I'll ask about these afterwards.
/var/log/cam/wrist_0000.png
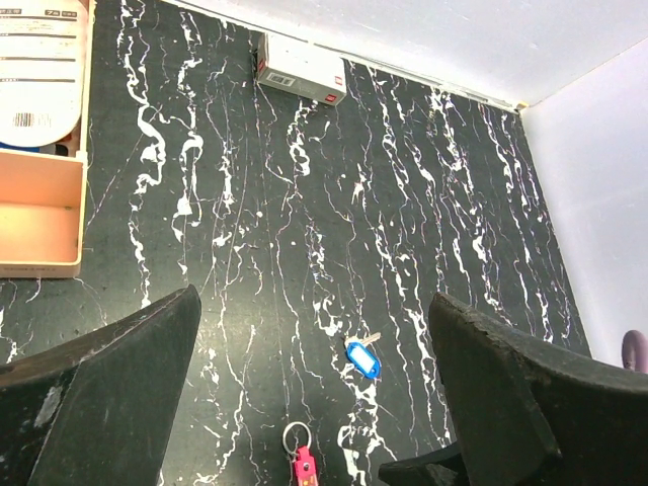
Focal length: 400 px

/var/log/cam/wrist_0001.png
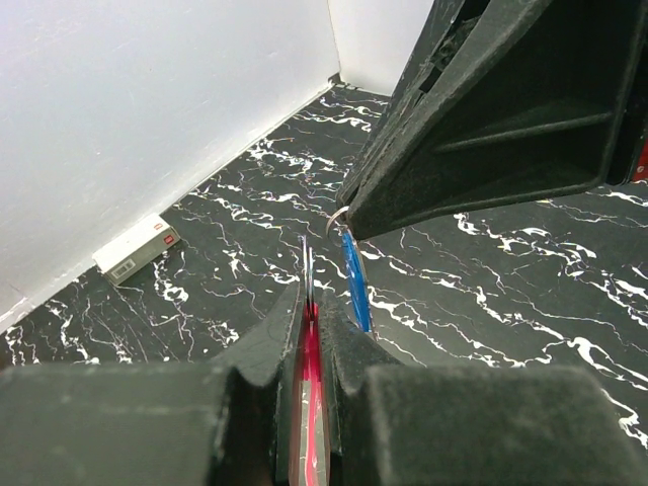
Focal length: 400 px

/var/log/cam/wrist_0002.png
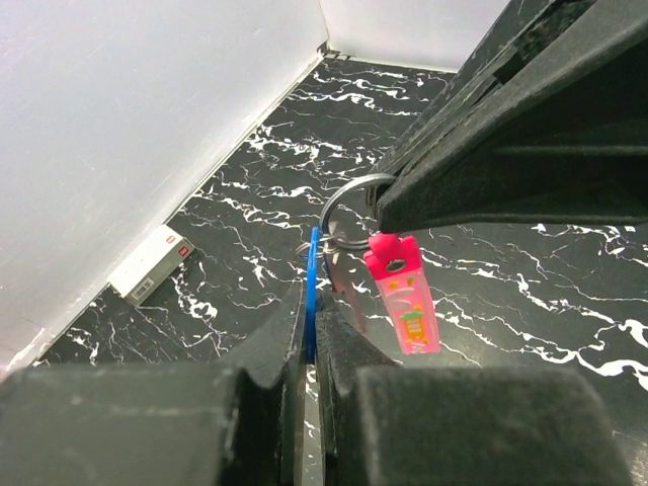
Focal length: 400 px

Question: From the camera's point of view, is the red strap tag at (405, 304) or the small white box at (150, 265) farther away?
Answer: It would be the small white box.

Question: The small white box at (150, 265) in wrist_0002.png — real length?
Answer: close to 11.0 cm

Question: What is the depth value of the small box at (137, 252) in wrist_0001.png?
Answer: About 56.9 cm from the camera.

